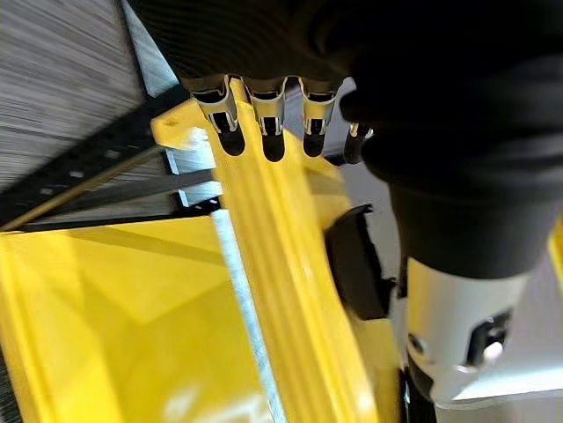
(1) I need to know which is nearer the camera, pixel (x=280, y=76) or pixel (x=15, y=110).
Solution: pixel (x=280, y=76)
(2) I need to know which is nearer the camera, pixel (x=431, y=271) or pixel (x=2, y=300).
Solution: pixel (x=431, y=271)
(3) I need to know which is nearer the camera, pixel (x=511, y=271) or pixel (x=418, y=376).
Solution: pixel (x=511, y=271)
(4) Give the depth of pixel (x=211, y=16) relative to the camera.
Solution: 0.063 m
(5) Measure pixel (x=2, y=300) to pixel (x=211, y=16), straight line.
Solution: 0.447 m
